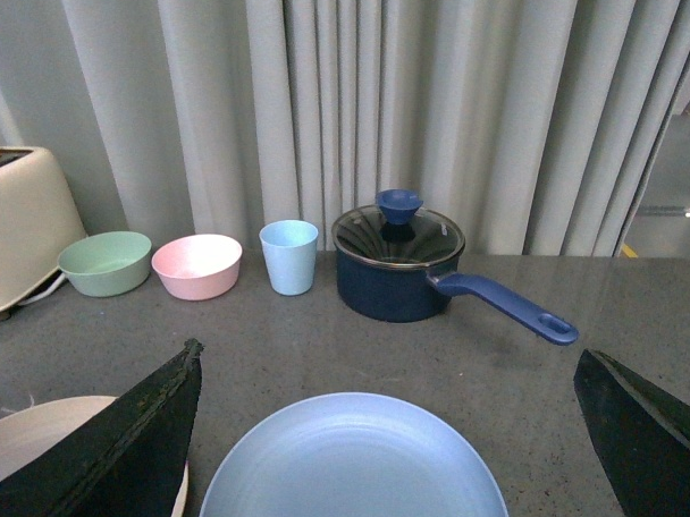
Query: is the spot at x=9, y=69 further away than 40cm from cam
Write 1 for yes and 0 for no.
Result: 1
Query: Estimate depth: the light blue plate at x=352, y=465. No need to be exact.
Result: Roughly 38cm.
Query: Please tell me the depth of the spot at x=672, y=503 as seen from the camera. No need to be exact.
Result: Roughly 7cm.
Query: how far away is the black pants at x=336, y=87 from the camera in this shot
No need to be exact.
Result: No black pants in view.
